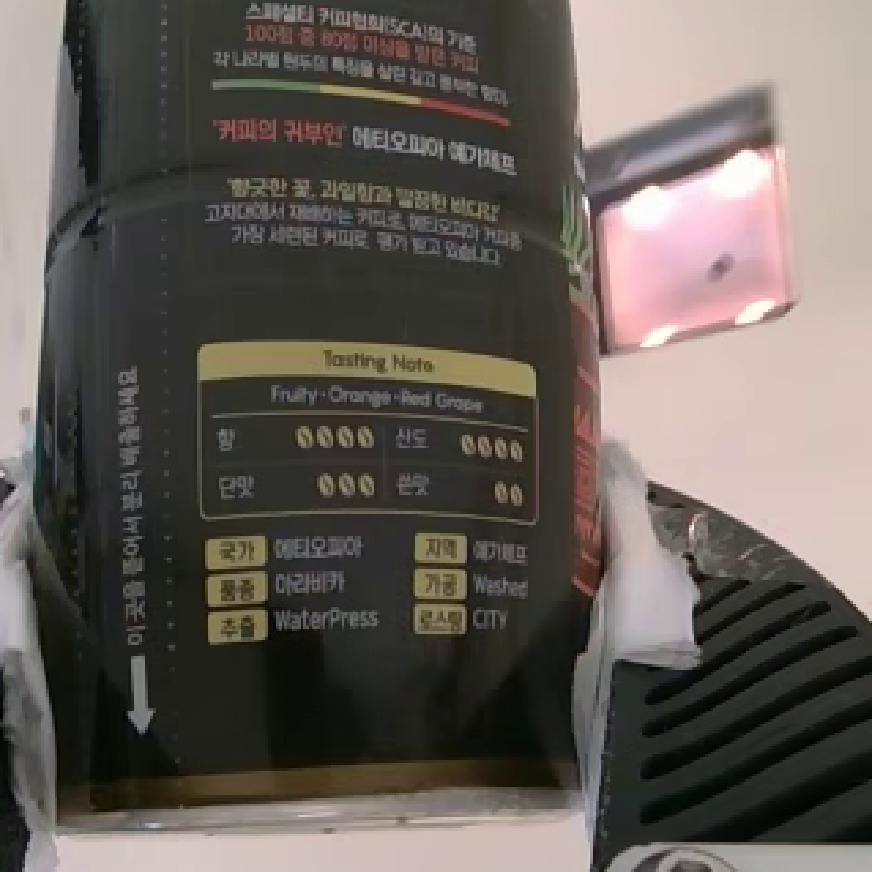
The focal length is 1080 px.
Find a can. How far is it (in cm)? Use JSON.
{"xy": [321, 539], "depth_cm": 9.2}
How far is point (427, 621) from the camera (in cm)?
9.3
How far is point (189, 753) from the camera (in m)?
0.090
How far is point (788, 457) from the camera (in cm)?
23.4
